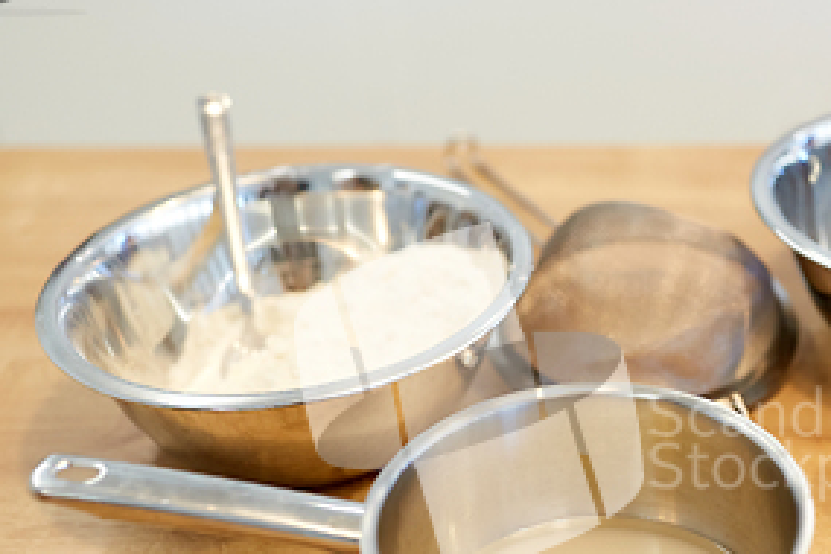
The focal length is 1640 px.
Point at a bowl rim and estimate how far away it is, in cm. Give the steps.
Position in the image: (307, 392)
Edge pixels: (39, 339), (529, 252)
Span in pixels = √((529 - 39)² + (339 - 252)²) = 498 px
True span ≈ 23.3 cm
Depth = focal length · true span / span in pixels = 1640 · 23.3 / 498 = 76.7 cm
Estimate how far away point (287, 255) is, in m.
0.92
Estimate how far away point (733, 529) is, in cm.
71.7
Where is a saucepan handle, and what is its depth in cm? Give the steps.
Position in the image: (199, 502)
Edge pixels: (33, 476), (360, 526)
Span in pixels = √((360 - 33)² + (526 - 476)²) = 331 px
True span ≈ 13.1 cm
Depth = focal length · true span / span in pixels = 1640 · 13.1 / 331 = 64.9 cm
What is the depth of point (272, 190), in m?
0.92
